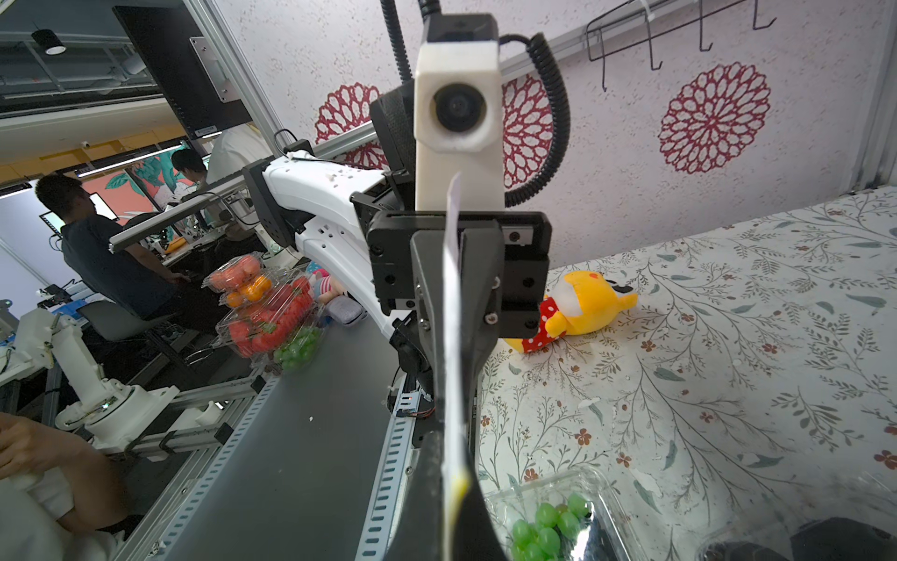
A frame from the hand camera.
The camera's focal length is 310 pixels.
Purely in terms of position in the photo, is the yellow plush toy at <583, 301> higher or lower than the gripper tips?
higher

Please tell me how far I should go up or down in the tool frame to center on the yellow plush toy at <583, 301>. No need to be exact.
down: 15 cm

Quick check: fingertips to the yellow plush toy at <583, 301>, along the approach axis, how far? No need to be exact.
33 cm

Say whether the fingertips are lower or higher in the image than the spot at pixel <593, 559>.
higher

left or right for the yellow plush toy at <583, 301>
right

